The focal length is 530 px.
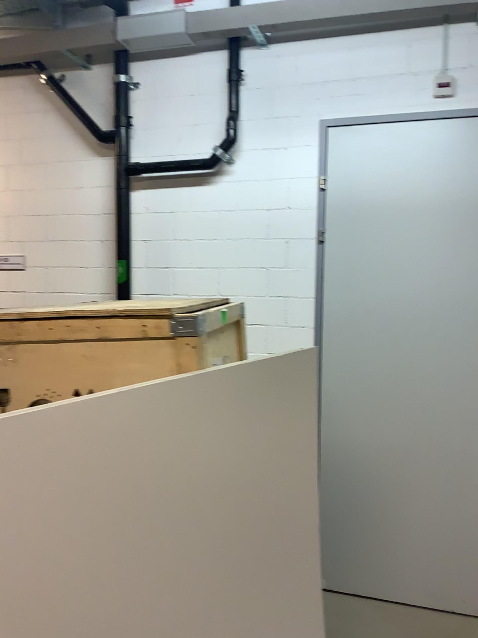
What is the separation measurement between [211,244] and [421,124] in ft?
3.79

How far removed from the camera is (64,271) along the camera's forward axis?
9.94 feet

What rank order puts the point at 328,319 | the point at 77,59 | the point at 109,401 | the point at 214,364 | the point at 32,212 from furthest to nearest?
1. the point at 32,212
2. the point at 77,59
3. the point at 328,319
4. the point at 214,364
5. the point at 109,401

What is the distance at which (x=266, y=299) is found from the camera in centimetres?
271

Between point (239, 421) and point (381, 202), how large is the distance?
1.63 meters

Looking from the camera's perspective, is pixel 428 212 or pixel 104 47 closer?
pixel 428 212

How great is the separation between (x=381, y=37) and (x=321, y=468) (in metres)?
2.09

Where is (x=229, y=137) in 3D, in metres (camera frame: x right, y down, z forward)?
(-0.05, -0.90, 2.72)

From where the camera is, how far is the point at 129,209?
114 inches

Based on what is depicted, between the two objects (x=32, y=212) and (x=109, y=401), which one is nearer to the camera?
(x=109, y=401)

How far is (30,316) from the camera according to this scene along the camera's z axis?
1250 mm

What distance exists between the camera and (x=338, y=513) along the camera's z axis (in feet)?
8.69

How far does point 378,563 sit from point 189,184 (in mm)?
2140

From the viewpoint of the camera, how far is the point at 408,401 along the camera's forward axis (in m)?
2.52

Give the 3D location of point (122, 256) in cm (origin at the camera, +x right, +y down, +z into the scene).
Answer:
(-63, -30, 289)

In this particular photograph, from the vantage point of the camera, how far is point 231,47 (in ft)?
8.81

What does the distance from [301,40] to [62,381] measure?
83.6 inches

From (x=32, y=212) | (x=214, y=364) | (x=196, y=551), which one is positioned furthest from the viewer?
(x=32, y=212)

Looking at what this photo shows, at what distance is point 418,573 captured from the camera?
2551mm

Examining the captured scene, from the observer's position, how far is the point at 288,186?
2648mm

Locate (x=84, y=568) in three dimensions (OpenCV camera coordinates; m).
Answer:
(-0.26, 0.43, 0.89)

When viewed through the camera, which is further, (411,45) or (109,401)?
(411,45)

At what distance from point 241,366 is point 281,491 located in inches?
15.5
